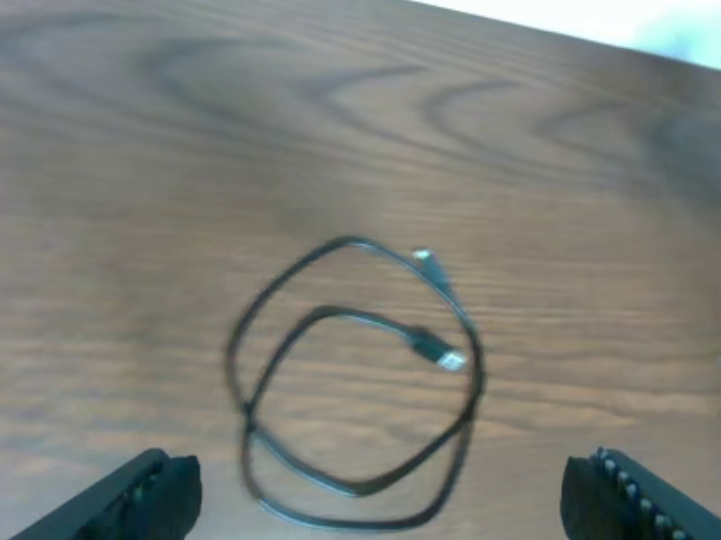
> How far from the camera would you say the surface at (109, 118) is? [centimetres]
Around 36.0 cm.
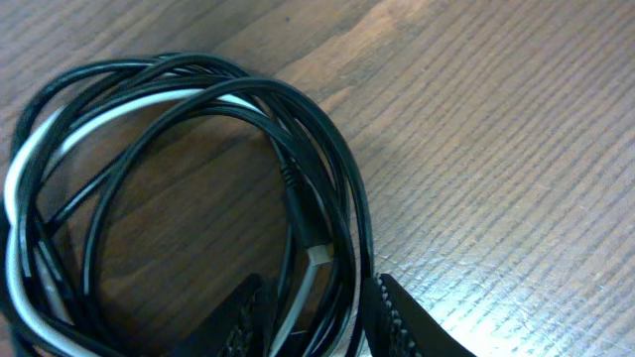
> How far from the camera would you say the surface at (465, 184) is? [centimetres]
Around 12.6 cm.
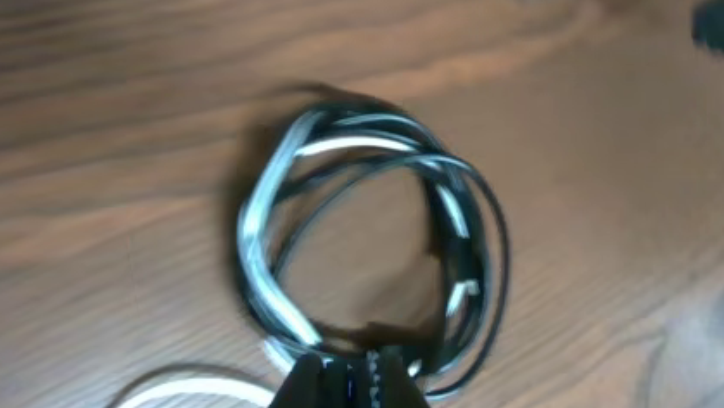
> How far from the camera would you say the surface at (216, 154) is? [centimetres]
Around 23.5 cm.
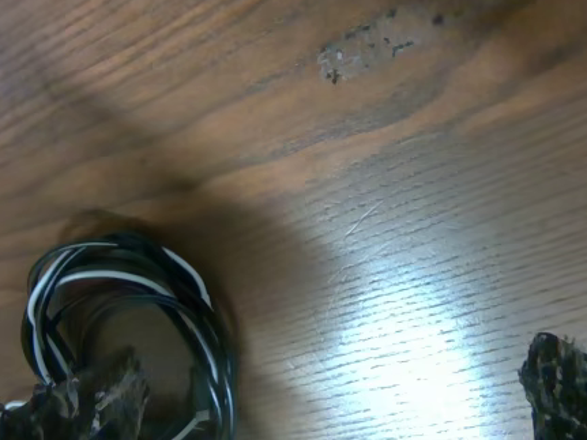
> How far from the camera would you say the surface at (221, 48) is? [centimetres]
Around 19.0 cm.
